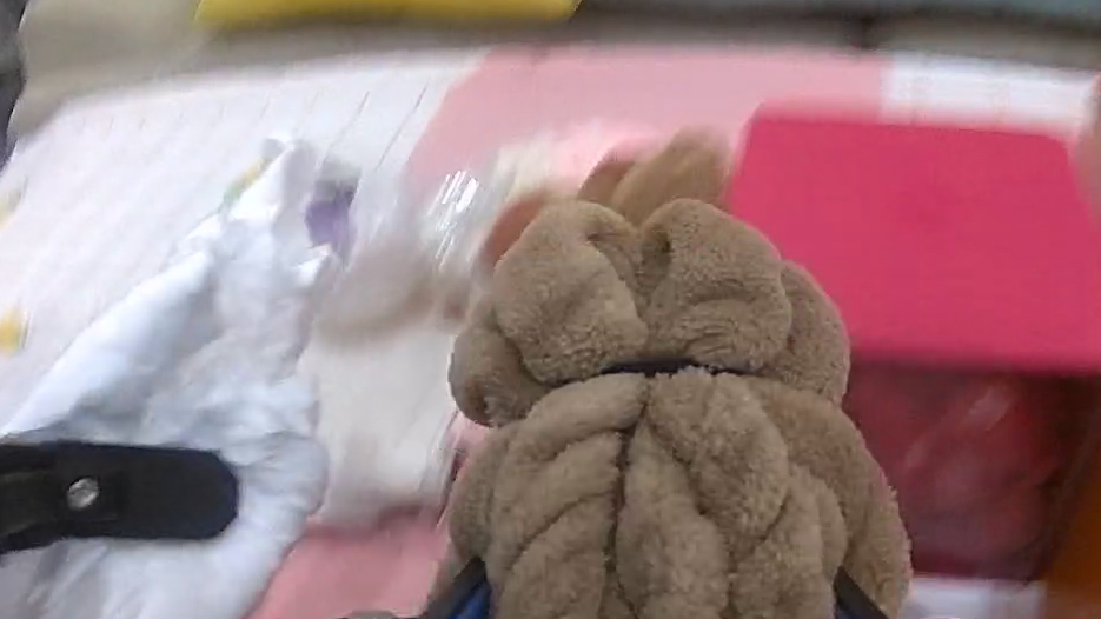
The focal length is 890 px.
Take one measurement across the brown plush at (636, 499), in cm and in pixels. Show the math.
Physical span ≈ 7.0 cm
Endpoints: (454, 492), (895, 509)
Span in pixels = √((895 - 454)² + (509 - 492)²) = 441 px
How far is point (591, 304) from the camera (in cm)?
14.2
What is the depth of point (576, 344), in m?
0.138
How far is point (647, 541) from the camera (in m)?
0.115
